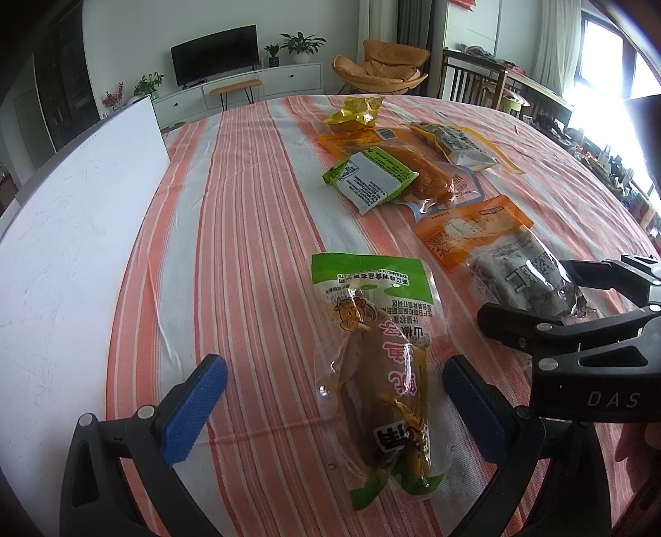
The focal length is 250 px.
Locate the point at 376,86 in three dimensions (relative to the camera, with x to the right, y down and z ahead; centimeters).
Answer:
(29.0, -133.4, 133.4)

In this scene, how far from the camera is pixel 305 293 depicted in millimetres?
133

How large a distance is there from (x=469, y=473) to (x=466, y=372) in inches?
2.00

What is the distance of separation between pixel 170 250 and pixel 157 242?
21 millimetres

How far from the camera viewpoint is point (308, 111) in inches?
12.56

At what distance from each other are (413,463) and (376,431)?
2.1cm

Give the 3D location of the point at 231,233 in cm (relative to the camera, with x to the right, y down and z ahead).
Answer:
(-7.0, -3.4, 16.1)

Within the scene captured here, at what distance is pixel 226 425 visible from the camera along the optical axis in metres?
0.092

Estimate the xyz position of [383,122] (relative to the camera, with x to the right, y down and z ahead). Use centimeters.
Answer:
(6.8, -22.1, 29.5)

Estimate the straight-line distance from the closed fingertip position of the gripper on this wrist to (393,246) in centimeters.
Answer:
7.2

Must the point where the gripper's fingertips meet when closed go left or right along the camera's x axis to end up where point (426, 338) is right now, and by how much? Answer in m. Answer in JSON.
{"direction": "right", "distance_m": 0.042}

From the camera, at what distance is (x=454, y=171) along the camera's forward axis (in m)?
0.180

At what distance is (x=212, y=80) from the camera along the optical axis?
5.465 feet

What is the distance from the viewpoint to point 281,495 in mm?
75

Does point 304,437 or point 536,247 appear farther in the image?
point 536,247

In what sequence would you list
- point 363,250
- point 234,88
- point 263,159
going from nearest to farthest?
point 363,250
point 263,159
point 234,88

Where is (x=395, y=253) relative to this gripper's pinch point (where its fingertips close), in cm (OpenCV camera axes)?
(3.7, -5.3, 1.9)

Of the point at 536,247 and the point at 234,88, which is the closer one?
the point at 536,247

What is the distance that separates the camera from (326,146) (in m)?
0.235

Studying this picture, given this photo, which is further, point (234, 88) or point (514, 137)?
point (234, 88)

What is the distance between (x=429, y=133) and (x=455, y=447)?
283 millimetres

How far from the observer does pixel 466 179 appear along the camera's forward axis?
17.6 cm

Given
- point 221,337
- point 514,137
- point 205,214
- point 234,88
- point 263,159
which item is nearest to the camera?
point 221,337

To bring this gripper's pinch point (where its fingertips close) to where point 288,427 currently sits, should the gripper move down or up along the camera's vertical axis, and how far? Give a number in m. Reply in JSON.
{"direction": "down", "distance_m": 0.026}

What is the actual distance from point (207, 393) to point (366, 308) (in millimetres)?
77

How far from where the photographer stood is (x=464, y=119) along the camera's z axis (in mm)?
353

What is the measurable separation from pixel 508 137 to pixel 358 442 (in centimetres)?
52.2
